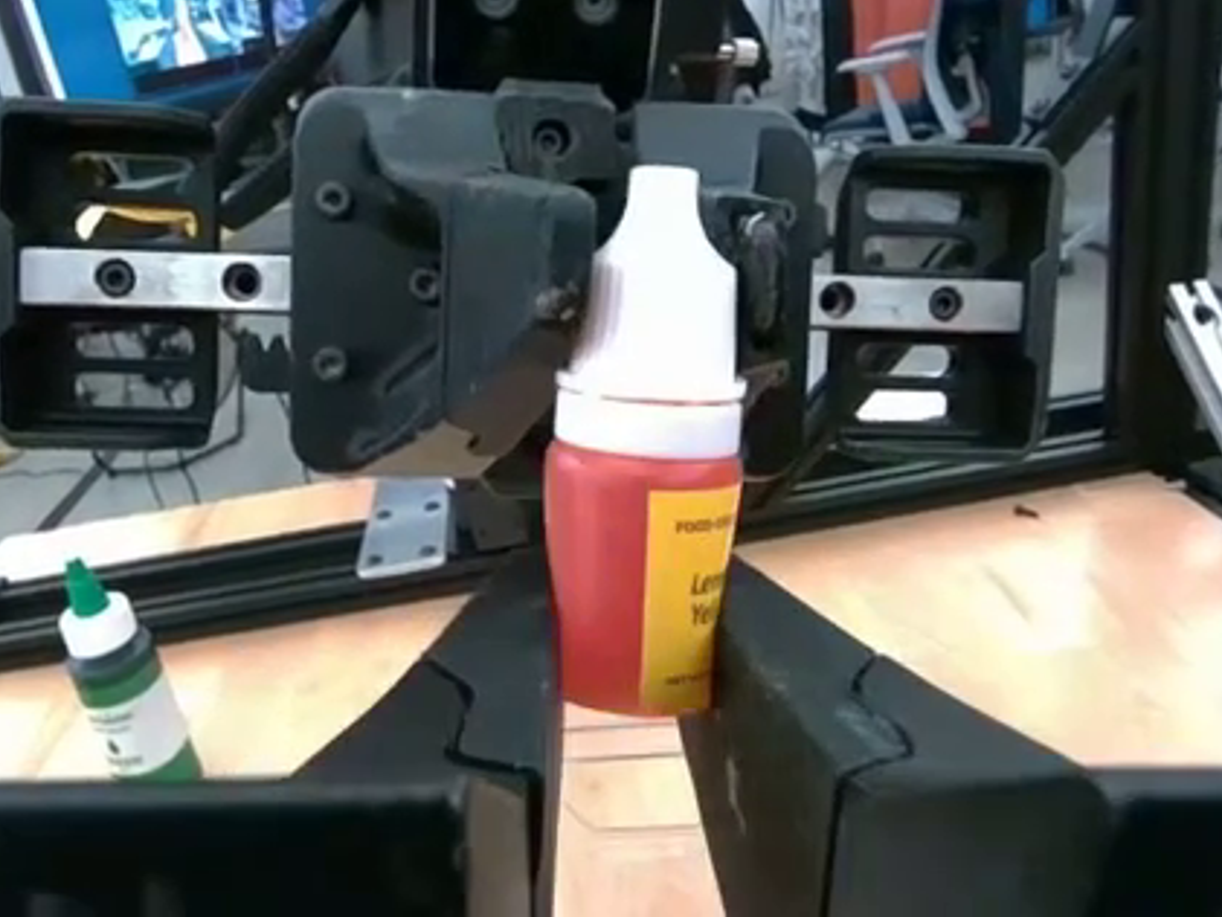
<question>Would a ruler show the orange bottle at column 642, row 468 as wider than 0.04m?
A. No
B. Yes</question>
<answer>A.</answer>
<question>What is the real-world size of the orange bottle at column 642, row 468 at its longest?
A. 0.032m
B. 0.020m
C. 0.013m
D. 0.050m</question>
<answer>D.</answer>
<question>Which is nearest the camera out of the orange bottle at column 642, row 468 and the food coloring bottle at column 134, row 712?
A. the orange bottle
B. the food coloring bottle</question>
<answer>A.</answer>
